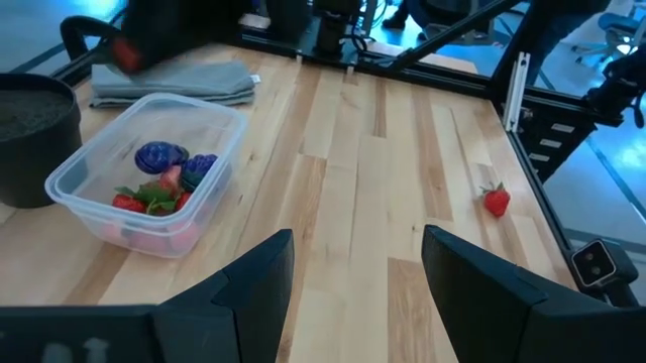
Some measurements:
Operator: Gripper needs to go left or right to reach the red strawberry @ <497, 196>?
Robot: right
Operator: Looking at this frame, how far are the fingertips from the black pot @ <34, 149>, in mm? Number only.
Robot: 332
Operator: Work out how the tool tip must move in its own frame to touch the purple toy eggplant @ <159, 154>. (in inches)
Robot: 7.6 to the left; 1.4 down; 9.8 forward
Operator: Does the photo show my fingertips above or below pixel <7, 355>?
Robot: above
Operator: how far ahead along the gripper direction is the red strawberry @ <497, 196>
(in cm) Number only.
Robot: 31.2
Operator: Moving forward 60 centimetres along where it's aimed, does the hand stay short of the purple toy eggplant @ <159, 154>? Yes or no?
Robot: no
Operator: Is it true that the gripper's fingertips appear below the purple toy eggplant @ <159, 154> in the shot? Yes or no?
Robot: yes
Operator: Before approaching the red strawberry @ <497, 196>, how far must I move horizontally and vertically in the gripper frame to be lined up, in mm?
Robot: 219 to the right; 109 down
